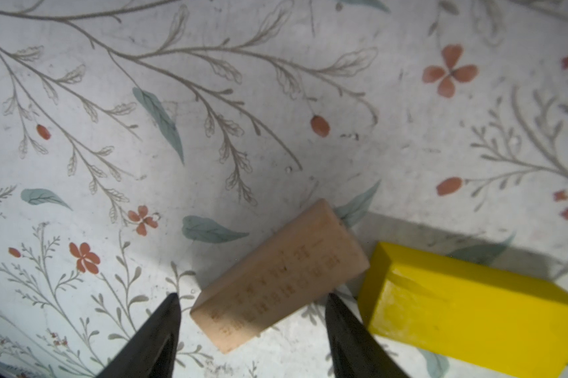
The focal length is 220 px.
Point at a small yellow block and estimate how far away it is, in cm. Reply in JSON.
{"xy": [491, 317], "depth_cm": 7.3}
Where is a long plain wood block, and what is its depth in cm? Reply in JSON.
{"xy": [312, 255], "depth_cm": 8.1}
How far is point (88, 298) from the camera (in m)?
0.127
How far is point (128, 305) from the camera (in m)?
0.122
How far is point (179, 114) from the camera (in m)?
0.091
